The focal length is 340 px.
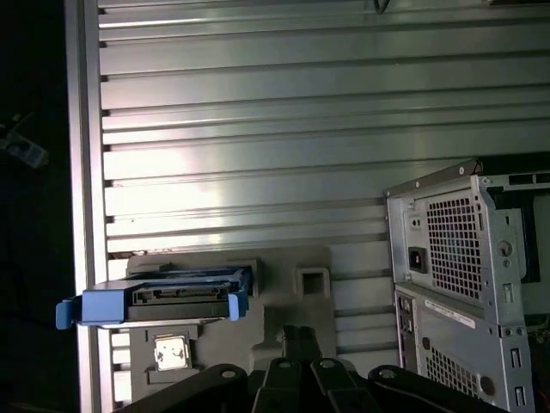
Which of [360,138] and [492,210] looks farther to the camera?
[360,138]

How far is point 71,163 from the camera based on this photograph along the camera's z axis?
37.1 cm

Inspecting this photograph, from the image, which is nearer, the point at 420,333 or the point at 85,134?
the point at 420,333

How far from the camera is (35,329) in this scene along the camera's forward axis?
114.4 cm

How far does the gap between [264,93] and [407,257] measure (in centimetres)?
23.7

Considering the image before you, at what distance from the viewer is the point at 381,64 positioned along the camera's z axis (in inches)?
15.26

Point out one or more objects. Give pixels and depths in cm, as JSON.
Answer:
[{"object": "ribbed table", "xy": [258, 129], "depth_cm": 37.9}]

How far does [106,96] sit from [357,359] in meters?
0.400

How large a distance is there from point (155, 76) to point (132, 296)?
268 mm

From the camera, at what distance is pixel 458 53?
390 millimetres

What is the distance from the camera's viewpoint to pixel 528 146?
1.268 ft

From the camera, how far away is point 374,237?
0.375m

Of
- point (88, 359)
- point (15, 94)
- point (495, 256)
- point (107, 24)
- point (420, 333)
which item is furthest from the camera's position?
point (15, 94)

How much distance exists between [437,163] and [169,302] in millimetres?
322

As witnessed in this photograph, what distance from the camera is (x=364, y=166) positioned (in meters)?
0.380

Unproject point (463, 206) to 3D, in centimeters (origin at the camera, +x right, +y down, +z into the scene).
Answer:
(14.0, -0.4, 25.0)

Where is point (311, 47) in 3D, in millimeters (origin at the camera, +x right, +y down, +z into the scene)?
(42, -186, 386)

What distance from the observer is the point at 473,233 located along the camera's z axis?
9.47 inches
